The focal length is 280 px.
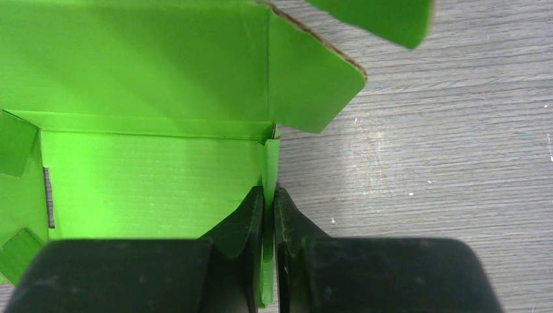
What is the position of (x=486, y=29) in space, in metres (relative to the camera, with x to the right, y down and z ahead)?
(0.107, -0.065, 0.140)

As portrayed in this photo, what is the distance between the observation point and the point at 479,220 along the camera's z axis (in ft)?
0.513

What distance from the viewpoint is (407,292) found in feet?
0.100

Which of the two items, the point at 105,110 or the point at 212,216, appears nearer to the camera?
the point at 105,110

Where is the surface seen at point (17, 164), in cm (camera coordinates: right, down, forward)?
(-12.6, 0.2, 13.8)

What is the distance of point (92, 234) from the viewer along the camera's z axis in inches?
6.18

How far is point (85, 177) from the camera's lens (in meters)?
0.151

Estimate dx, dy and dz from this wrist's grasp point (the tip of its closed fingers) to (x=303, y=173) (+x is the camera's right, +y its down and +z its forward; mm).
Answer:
(19, -11, 3)

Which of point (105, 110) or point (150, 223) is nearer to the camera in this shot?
point (105, 110)

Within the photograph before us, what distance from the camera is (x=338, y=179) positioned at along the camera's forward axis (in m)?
0.153

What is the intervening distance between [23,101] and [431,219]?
8.21 inches

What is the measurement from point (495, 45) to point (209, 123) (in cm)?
14.8

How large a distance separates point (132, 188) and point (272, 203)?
0.083 meters

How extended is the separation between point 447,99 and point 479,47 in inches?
1.15

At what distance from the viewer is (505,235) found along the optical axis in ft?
0.518

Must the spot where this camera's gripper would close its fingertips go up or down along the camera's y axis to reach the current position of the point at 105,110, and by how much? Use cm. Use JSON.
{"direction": "up", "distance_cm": 4.0}

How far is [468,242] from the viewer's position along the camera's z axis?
0.159 m

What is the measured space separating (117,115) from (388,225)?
150mm

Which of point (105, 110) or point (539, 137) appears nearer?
point (105, 110)

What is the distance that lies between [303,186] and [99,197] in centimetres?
11.2

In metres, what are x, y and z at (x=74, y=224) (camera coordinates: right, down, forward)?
(-0.111, 0.036, 0.156)

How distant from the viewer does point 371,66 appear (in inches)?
5.62

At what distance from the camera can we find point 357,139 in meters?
0.149

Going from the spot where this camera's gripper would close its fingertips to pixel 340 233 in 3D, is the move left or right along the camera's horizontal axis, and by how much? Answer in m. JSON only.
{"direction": "right", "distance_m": 0.041}

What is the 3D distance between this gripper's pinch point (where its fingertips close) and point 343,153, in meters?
0.046
